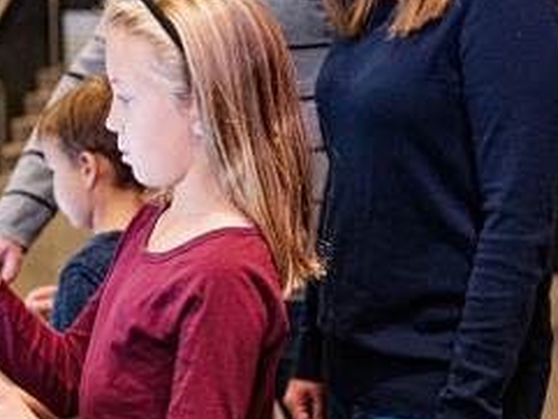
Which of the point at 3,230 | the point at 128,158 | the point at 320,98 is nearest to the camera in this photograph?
the point at 128,158

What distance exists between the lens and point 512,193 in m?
2.02

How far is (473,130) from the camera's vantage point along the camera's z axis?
2.06m

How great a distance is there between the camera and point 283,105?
1827mm

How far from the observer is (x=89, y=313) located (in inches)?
78.6

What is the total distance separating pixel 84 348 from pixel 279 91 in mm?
385

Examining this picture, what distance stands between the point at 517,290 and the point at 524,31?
1.00ft

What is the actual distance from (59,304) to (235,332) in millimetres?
919

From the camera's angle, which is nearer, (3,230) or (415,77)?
(415,77)

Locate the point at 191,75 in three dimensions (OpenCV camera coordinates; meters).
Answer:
(-0.09, -0.14, 1.75)

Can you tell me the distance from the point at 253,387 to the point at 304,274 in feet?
0.50

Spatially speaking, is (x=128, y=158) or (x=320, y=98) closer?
(x=128, y=158)

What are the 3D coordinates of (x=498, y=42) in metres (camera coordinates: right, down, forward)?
(0.26, -0.20, 2.02)

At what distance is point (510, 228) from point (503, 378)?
0.58ft

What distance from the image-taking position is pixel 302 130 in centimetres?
184

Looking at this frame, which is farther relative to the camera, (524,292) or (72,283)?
(72,283)

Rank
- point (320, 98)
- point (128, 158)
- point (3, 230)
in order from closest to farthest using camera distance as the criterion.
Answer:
point (128, 158) < point (320, 98) < point (3, 230)

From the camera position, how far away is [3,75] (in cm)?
928

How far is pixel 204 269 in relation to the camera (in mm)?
1690

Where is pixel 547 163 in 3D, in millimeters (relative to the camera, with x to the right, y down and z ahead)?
(318, -55, 2037)

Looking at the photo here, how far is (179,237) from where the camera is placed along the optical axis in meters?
1.77

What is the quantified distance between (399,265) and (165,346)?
0.50 meters

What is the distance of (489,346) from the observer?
79.4 inches
